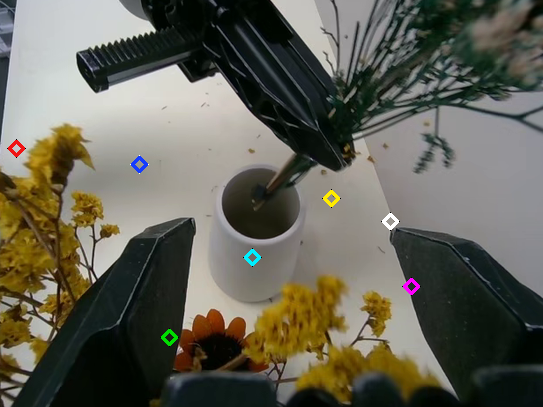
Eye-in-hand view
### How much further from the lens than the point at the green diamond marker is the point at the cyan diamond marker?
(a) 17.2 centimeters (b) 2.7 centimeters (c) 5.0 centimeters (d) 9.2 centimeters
(a)

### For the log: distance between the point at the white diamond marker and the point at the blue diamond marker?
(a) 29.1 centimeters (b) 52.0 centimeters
(a)

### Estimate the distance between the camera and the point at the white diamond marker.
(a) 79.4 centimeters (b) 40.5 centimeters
(b)

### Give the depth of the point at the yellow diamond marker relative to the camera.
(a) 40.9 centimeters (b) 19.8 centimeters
(a)

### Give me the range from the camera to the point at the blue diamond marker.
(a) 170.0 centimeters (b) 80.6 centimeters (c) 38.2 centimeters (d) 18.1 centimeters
(c)

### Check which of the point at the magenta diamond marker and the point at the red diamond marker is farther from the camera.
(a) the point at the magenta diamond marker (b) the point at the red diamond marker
(b)

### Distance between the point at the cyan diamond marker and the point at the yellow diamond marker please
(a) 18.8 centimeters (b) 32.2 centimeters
(a)

